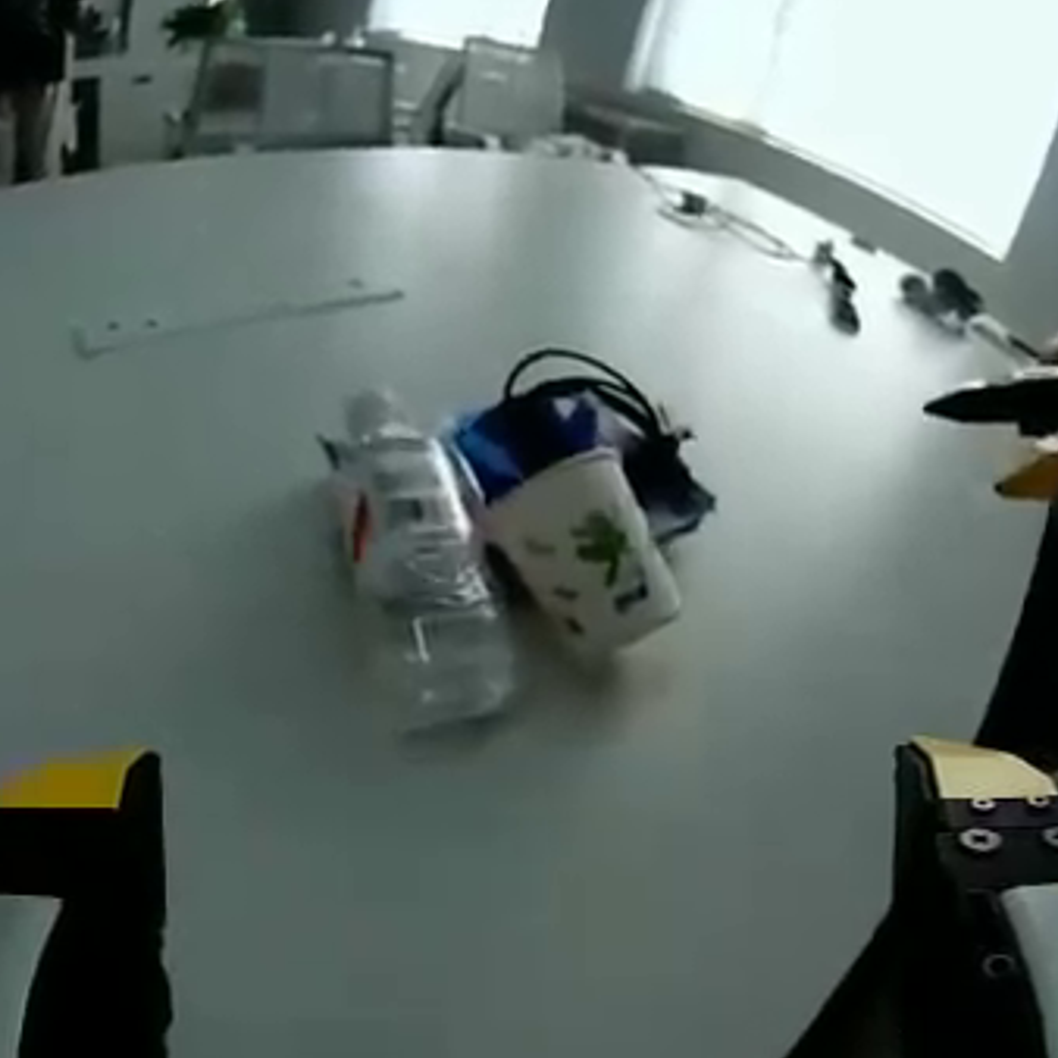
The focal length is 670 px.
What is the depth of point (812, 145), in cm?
207.5
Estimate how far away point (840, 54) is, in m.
1.843
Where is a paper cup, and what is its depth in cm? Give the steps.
Pixel: (583, 552)
Edges: (541, 473), (626, 644)
Apparent span = √((626 − 541)² + (644 − 473)²) = 191 px
Real span ≈ 8.1 cm
Depth = focal length × real span ÷ apparent span = 670 × 8.1 ÷ 191 = 28.4 cm
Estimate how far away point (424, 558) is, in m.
0.261
